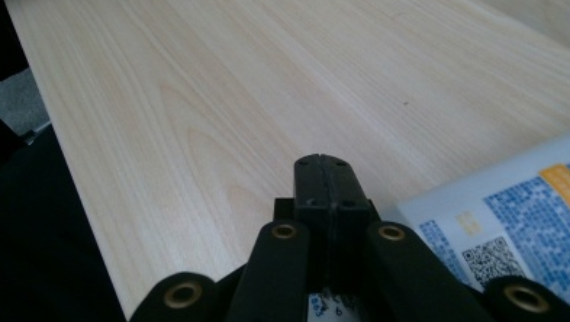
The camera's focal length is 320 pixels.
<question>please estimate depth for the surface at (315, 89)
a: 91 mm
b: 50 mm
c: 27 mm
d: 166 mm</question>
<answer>d</answer>
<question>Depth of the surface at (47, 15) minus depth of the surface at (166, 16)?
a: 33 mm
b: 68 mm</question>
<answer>a</answer>
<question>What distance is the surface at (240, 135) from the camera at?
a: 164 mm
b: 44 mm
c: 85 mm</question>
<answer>a</answer>
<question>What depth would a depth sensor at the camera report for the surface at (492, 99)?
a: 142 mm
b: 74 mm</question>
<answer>a</answer>
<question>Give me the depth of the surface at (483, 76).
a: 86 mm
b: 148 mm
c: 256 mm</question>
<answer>b</answer>
